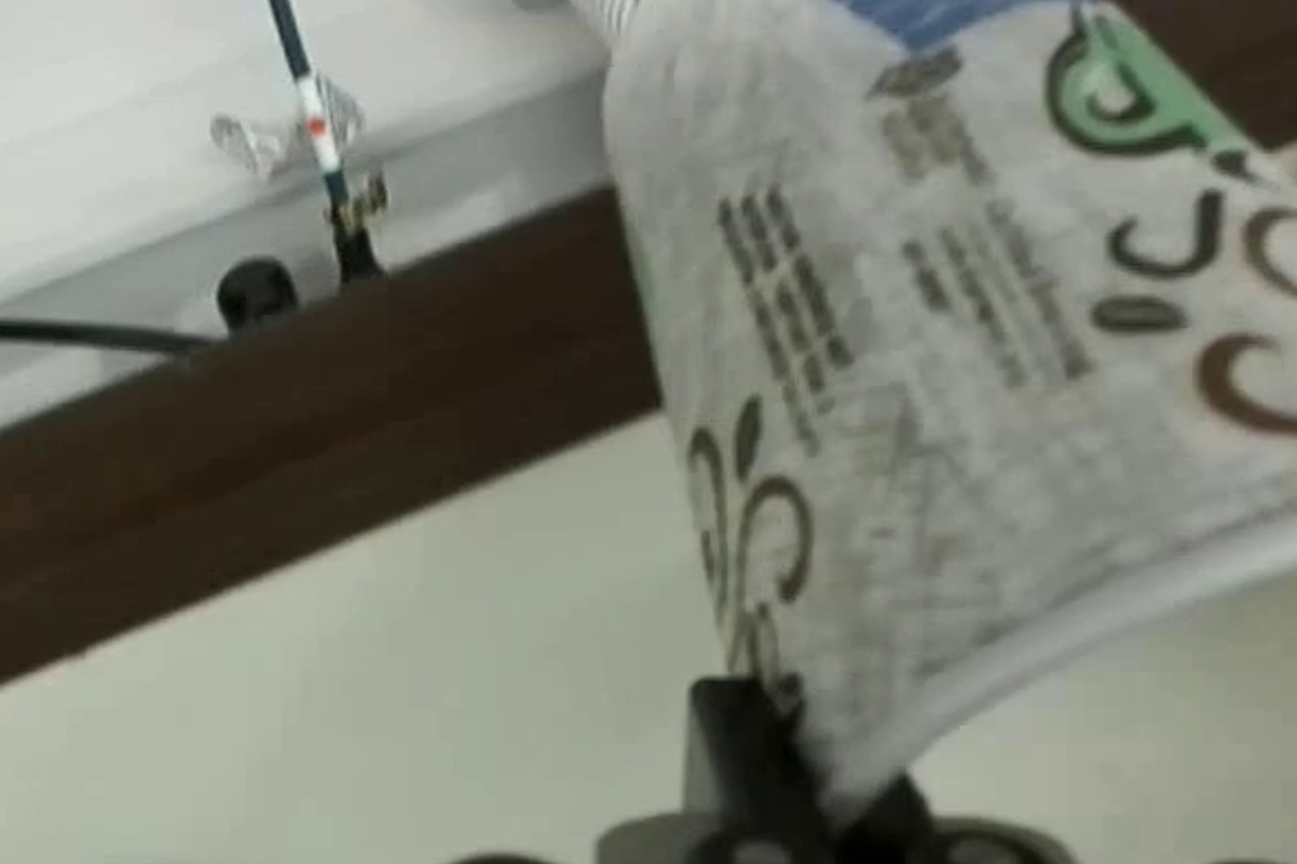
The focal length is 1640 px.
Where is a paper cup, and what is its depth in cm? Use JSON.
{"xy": [1139, 548], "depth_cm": 13.0}
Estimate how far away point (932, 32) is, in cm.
17.6
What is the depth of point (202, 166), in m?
0.87
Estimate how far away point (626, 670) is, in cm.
30.4
